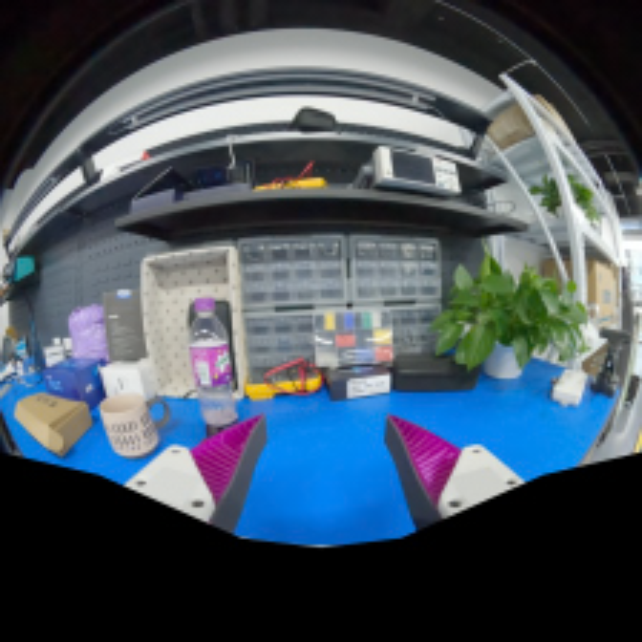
What's the distance from my viewpoint to the spot at 273,150? -> Approx. 595 mm.
Give me the range from the camera to the spot at 408,245. -> Approx. 639 mm.
Please report the distance between the lens and the spot at 213,242. -> Approx. 739 mm.
What's the front-to-back distance from the spot at 376,379 to the spot at 376,242, relative to the camera? -> Approx. 86 mm.
What is the distance between the spot at 213,242 and the spot at 376,379, measured point to point? -> Approx. 645 mm.
is the camera less than 520 mm away from the spot at 276,124 -> No.
